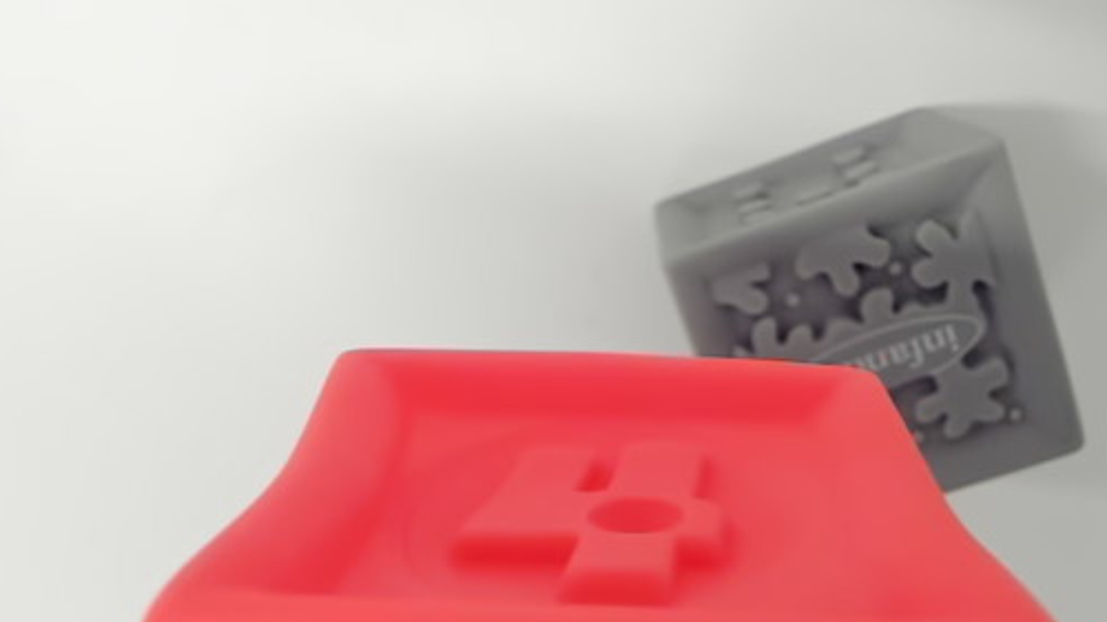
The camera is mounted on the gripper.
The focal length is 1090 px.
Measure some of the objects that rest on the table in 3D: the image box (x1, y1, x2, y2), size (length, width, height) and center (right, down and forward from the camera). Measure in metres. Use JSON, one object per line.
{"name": "gray toy block", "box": [655, 111, 1083, 489], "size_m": [0.057, 0.057, 0.051], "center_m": [0.054, 0.000, 0.200]}

